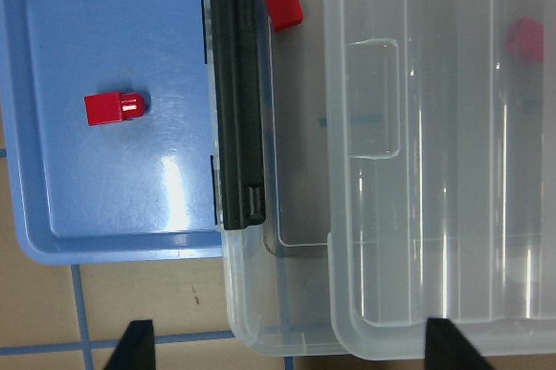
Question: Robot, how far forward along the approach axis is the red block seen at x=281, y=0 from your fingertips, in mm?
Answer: 301

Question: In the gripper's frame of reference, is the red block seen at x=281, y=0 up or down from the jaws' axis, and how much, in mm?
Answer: 190 up

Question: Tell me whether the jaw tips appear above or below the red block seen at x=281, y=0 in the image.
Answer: below

